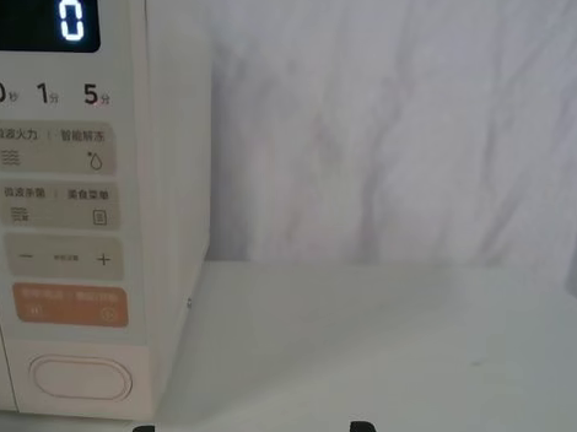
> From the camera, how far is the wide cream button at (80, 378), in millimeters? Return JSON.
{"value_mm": 266}
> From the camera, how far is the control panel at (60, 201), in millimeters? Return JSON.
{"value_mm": 223}
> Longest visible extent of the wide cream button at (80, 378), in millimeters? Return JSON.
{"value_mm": 57}
